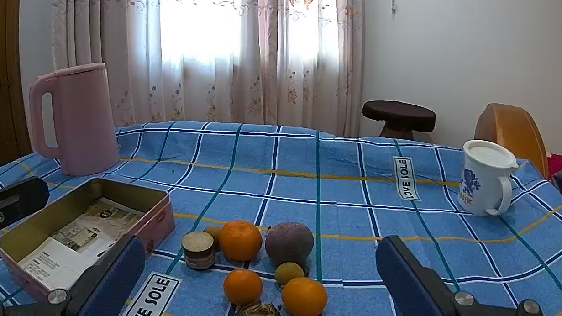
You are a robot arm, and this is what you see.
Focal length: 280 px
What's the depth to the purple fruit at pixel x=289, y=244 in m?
0.266 metres.

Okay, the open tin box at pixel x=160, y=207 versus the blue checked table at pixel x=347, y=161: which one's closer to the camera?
The open tin box.

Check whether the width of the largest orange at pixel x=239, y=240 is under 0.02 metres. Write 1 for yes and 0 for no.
0

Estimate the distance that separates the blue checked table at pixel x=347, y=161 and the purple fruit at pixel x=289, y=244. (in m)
0.253 metres.

